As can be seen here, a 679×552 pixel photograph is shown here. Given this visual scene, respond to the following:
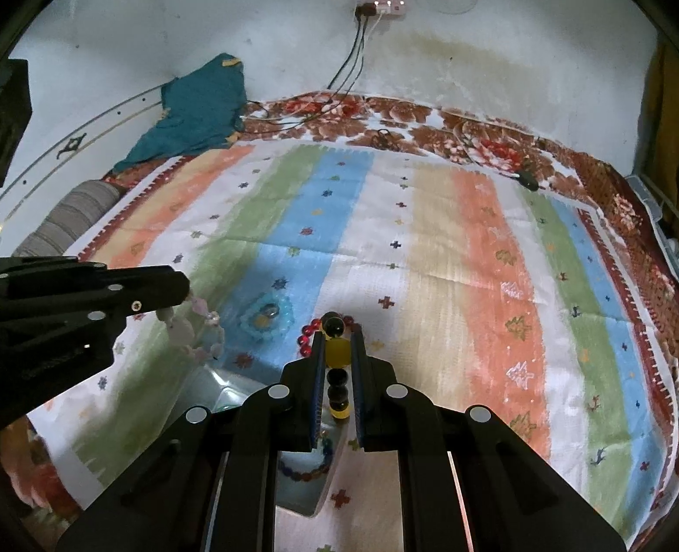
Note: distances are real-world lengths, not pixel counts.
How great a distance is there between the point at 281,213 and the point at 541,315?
0.458m

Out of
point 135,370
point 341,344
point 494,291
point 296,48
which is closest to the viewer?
point 341,344

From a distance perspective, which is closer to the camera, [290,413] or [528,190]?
[290,413]

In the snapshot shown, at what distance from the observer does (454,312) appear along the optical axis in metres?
0.315

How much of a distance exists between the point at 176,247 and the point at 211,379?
27.6 cm

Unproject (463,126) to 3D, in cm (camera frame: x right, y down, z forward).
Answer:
(39.3, -47.9, 69.2)

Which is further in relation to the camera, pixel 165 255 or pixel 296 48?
pixel 296 48

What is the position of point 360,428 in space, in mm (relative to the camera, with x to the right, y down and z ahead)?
(6, 44, 69)

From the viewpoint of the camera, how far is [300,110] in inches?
31.78

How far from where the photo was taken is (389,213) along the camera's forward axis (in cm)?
45.2

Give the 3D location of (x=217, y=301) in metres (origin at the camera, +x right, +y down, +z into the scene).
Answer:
(-0.163, 0.034, 0.330)

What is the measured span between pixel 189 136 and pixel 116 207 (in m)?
0.336

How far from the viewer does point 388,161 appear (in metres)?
0.599

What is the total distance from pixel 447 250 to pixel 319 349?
1.126ft

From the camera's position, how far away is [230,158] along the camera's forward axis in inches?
24.68

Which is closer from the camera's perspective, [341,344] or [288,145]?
[341,344]

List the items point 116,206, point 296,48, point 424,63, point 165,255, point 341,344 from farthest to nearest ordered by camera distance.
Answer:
point 296,48 > point 424,63 > point 116,206 > point 165,255 > point 341,344

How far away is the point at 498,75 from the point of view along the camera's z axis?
59.0cm

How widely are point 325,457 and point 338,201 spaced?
0.408 metres

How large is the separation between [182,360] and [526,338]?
436 mm

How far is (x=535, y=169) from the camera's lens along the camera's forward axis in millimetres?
596

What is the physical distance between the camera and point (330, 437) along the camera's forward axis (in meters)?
0.219

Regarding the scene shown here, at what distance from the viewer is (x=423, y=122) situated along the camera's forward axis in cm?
72.7
